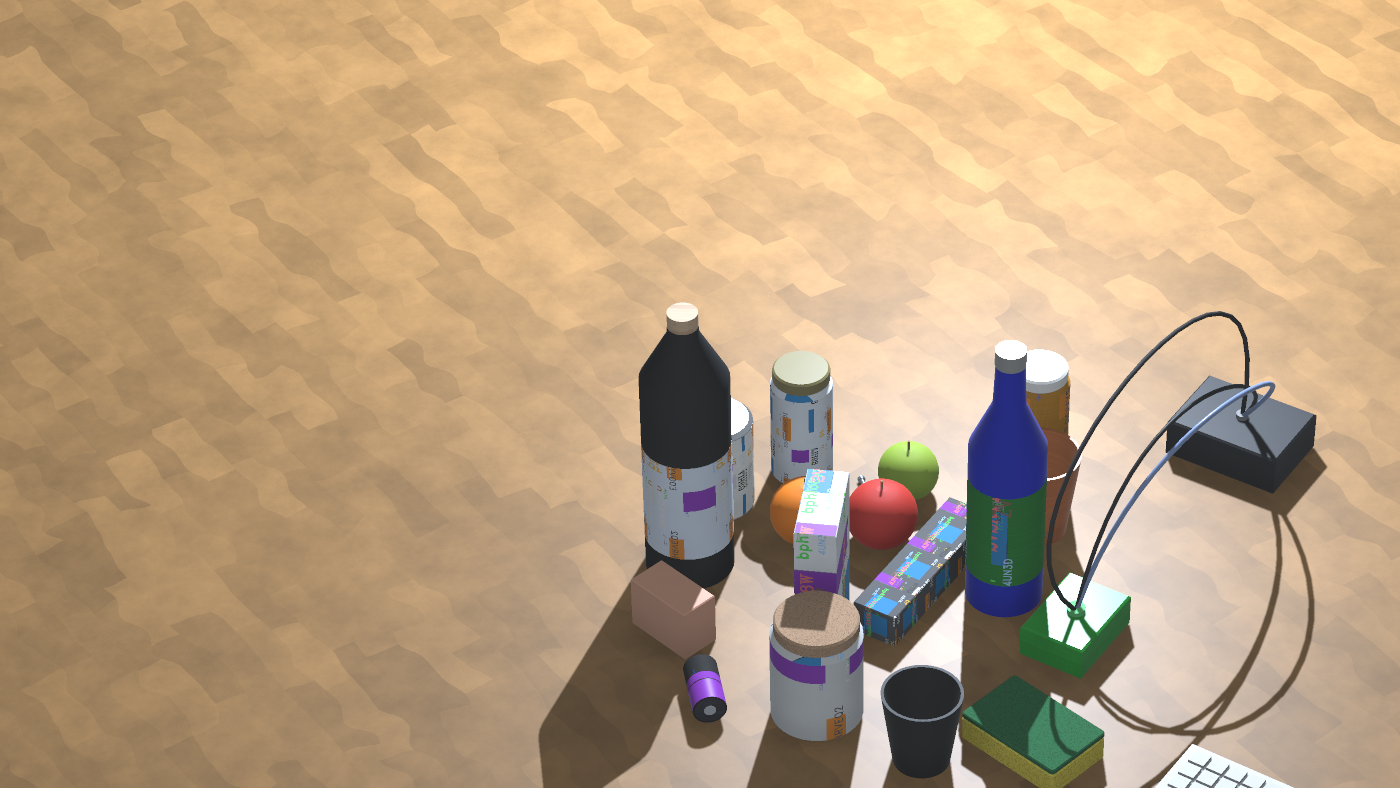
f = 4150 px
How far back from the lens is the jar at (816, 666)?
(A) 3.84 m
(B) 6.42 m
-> (A)
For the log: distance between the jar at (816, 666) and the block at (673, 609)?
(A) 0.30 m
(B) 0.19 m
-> (B)
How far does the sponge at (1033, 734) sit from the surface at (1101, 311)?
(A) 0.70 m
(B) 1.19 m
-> (A)
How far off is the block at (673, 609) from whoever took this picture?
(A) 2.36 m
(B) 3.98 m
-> (B)
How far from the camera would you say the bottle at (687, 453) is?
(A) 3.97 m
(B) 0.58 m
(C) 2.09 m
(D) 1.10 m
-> (A)
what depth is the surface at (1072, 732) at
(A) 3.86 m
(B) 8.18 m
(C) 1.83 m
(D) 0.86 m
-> (A)
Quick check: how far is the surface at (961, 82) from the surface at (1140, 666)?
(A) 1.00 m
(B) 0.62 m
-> (A)
